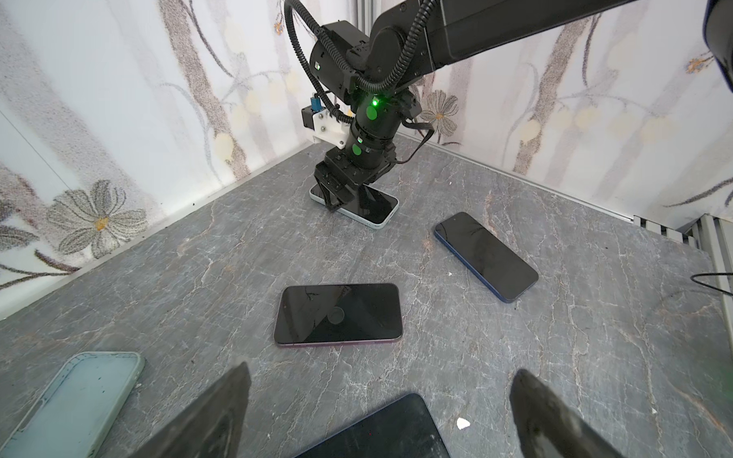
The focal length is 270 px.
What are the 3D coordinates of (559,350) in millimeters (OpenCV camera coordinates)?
(220, 130, 300)

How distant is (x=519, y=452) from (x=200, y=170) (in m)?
0.58

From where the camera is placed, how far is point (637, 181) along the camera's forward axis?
0.48m

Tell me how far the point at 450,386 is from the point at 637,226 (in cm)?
42.5

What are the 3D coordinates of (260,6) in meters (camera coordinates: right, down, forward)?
(-0.181, -0.360, 0.470)

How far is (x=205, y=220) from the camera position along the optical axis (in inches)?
17.72

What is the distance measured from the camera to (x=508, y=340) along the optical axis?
310 mm

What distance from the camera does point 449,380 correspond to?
0.932ft

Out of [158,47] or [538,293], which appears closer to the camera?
[538,293]

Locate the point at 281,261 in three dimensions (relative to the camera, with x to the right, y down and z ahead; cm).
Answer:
(-12.0, 4.2, 39.2)

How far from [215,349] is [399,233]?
27.4 cm

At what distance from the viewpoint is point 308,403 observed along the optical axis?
0.27m

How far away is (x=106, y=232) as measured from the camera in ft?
1.39

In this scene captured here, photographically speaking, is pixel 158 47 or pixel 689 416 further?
pixel 158 47

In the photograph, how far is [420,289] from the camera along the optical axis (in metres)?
0.36

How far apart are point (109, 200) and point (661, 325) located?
75.8 cm

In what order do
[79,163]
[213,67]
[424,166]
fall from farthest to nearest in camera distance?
1. [424,166]
2. [213,67]
3. [79,163]

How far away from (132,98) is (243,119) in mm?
164

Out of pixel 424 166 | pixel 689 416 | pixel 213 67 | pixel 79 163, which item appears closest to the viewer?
pixel 689 416

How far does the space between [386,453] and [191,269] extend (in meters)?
0.32

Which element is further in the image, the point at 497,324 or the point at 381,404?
the point at 497,324

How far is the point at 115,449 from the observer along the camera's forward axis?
0.837 ft

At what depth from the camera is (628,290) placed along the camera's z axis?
1.147ft
